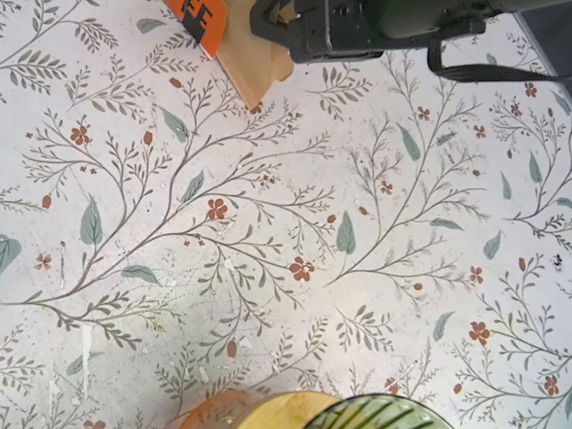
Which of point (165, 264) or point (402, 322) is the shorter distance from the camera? point (165, 264)
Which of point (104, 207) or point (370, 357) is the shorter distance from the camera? point (104, 207)
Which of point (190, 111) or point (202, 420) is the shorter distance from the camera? point (202, 420)
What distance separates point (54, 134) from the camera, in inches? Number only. 11.8
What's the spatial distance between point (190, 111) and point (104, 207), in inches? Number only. 3.9
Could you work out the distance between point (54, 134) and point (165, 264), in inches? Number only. 4.4
